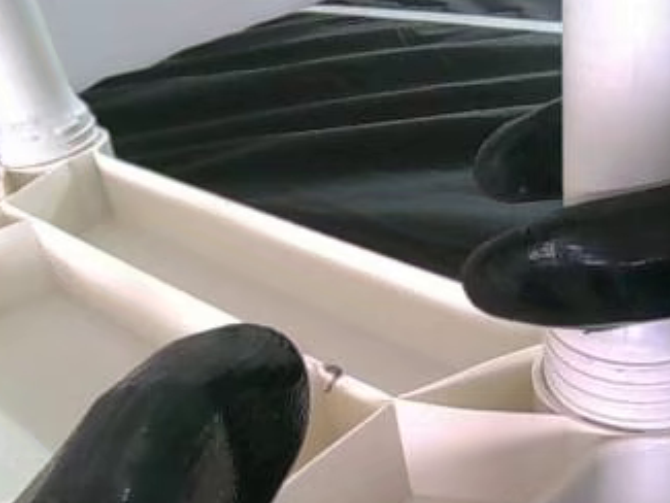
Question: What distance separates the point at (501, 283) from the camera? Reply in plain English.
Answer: The distance between the lens and the point at (501, 283) is 0.168 m.

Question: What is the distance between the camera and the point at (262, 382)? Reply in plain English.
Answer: The point at (262, 382) sits 0.089 m from the camera.

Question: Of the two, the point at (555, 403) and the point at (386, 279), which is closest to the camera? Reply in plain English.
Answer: Looking at the point at (555, 403) and the point at (386, 279), what sits nearer the lens is the point at (555, 403).

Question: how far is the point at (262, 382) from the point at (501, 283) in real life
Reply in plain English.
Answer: Measured point to point, the point at (501, 283) and the point at (262, 382) are 0.089 m apart.

